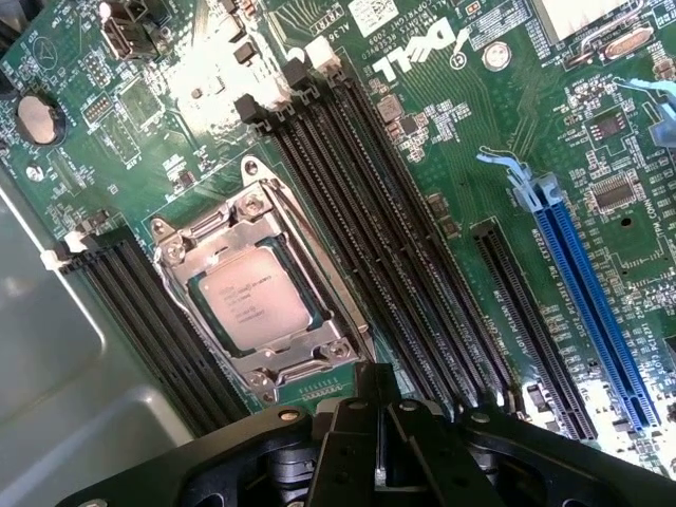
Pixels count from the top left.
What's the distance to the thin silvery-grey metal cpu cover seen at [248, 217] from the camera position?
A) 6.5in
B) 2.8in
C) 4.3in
A
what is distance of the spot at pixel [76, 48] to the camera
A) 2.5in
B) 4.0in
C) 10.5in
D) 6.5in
D
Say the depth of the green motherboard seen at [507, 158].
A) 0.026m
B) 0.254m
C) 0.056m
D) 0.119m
D
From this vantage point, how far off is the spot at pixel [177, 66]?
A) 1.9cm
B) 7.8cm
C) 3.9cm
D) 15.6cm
D
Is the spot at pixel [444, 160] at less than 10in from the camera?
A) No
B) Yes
B
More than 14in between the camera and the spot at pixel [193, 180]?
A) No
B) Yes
A
